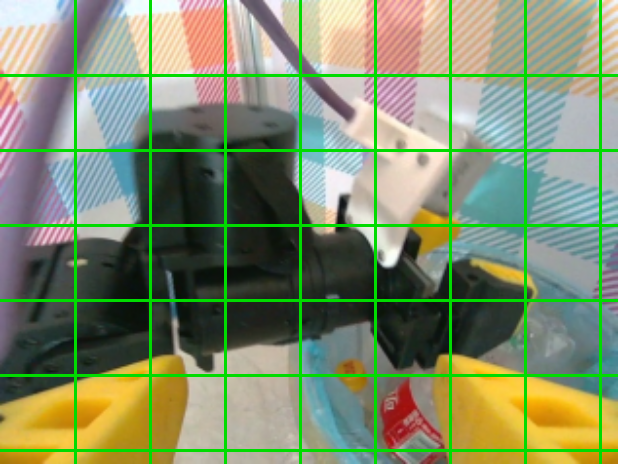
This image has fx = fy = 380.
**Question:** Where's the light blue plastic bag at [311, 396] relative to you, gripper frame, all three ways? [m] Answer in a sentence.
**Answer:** I'd say 0.003 m right, 0.154 m down and 0.125 m forward.

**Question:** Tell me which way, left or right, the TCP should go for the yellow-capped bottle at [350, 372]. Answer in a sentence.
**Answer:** That's right.

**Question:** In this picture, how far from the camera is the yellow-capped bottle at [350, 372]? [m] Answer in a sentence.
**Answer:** I'd say 0.385 m.

